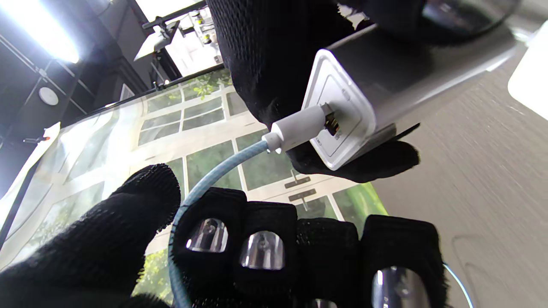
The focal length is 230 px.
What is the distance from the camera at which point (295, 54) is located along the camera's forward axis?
12.6 centimetres

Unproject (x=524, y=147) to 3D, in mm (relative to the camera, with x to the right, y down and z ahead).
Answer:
(191, -12, 171)

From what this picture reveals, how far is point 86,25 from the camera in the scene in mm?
2466

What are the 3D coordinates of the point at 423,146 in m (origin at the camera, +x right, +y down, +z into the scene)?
(0.194, -0.022, 0.291)

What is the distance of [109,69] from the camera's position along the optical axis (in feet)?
9.31

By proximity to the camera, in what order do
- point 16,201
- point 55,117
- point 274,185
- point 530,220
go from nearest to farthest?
point 530,220 < point 274,185 < point 16,201 < point 55,117

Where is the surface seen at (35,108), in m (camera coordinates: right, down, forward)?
(-2.059, -0.495, 2.044)

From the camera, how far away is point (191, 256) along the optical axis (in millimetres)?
68

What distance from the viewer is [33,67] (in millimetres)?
2077

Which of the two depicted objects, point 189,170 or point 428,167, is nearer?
point 428,167

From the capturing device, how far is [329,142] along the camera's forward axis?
109 millimetres

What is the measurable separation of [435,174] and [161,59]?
3.17 meters

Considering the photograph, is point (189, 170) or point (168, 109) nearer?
point (189, 170)

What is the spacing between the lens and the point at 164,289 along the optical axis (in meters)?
0.56

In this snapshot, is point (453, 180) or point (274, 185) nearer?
point (453, 180)

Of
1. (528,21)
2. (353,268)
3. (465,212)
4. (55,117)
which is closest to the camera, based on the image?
(353,268)

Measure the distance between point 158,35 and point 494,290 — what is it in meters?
1.69

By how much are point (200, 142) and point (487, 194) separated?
65.7 centimetres

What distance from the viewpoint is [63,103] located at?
7.502 feet

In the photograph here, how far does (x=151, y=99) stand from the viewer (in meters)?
0.92

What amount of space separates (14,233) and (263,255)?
1037 millimetres

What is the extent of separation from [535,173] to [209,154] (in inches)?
24.90

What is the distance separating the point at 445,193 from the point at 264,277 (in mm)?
297
